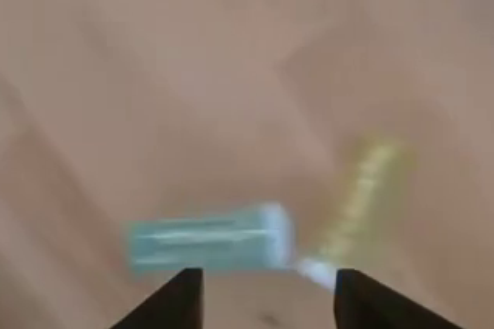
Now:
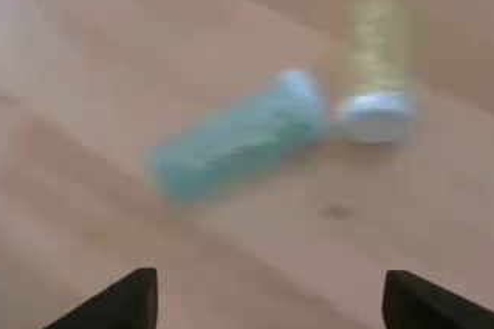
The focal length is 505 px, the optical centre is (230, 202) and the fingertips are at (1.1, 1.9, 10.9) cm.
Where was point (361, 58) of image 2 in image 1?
[343, 212]
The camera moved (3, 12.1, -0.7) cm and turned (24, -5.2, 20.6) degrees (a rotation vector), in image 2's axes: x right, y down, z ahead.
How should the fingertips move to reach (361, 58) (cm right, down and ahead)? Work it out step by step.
Match in image 1: (343, 212)
Lens distortion: small
Without the rotation = (343, 212) rotated by (-24, 5.2, -20.6) degrees = (440, 380)
Disparity in y = 380 − 58 = 322 px
Pixels from centre = 380 − 202 = 178 px
Depth = (focal length × move down − pixels from centre × move ahead) ÷ disparity = (505 × 12.1 − 178 × (-0.7)) ÷ 322 = (6110.5 − (-124.6)) ÷ 322 = 6235.1 ÷ 322 = 19.4 cm
Right of the camera = (x − centre x) × depth ÷ focal length = (361 − 230) × 19.4 ÷ 505 = 5.0 cm
Down from the camera = (y − centre y) × depth ÷ focal length = (58 − 202) × 19.4 ÷ 505 = -5.5 cm
Offset = (right, down, depth) − fingertips = (5.0, -5.5, 19.4) − (1.1, 1.9, 10.9) = (3.9, -7.4, 8.5) cm
Between the fingers? no
